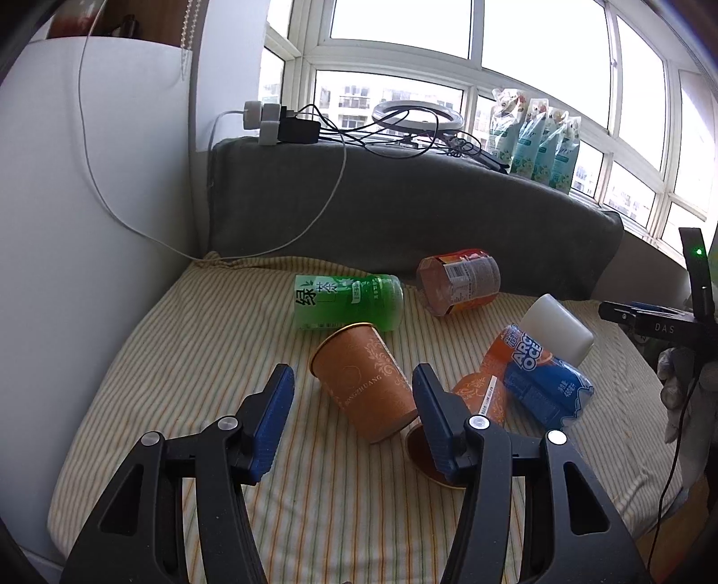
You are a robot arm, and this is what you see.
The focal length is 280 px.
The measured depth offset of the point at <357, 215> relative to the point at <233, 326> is eleven centimetres.
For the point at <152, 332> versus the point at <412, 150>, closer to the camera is the point at <152, 332>.
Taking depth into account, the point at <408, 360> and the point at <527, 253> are thirty-three centimetres apart.
